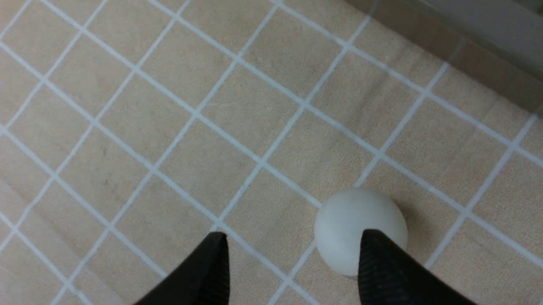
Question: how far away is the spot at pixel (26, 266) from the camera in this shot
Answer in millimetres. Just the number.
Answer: 224

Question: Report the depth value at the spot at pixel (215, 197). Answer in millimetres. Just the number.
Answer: 208

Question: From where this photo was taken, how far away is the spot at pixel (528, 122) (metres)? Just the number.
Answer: 0.185

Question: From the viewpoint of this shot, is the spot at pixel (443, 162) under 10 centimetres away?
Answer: No

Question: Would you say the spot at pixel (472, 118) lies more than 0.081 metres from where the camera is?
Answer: Yes

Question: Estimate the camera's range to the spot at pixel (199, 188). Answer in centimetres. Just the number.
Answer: 21.1

